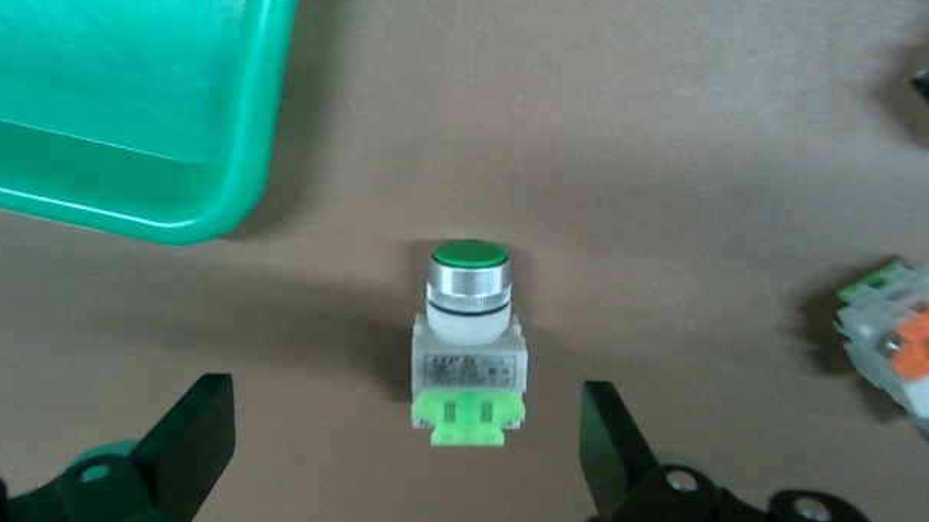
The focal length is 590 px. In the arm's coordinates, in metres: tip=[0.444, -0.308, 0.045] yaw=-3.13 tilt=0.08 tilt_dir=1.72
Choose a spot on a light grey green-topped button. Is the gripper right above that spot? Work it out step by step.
Light grey green-topped button: at (469, 338)
Going straight down, the gripper lands at: (411, 379)
Error right in the picture ~ 0.017 m
Error up in the picture ~ 0.013 m
Picture right, in the arm's axes = (cos(yaw), sin(yaw)) = (cos(-3.13), sin(-3.13)) = (-1.000, -0.012)
Picture up, in the arm's axes = (-sin(yaw), cos(yaw)) = (0.012, -1.000)
Move = error right * picture right + error up * picture up = 0.017 * (-1.000, -0.012) + 0.013 * (0.012, -1.000) = (-0.017, -0.013) m
Goal = tip + move = (0.444, -0.308) + (-0.017, -0.013) = (0.427, -0.321) m
Distance to move = sqrt((-0.017)**2 + (-0.013)**2) = 0.021 m
Lined up (within 0.02 m)? 0.021 >= 0.02, so no
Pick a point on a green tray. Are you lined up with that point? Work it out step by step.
Green tray: at (276, 46)
Going straight down, the gripper lands at: (411, 379)
Error right in the picture ~ -0.035 m
Error up in the picture ~ 0.101 m
Picture right, in the arm's axes = (cos(yaw), sin(yaw)) = (cos(-3.13), sin(-3.13)) = (-1.000, -0.012)
Picture up, in the arm's axes = (-sin(yaw), cos(yaw)) = (0.012, -1.000)
Move = error right * picture right + error up * picture up = -0.035 * (-1.000, -0.012) + 0.101 * (0.012, -1.000) = (0.036, -0.101) m
Goal = tip + move = (0.444, -0.308) + (0.036, -0.101) = (0.480, -0.409) m
Distance to move = sqrt(0.036**2 + (-0.101)**2) = 0.107 m
Lined up (within 0.02 m)? 0.107 >= 0.02, so no
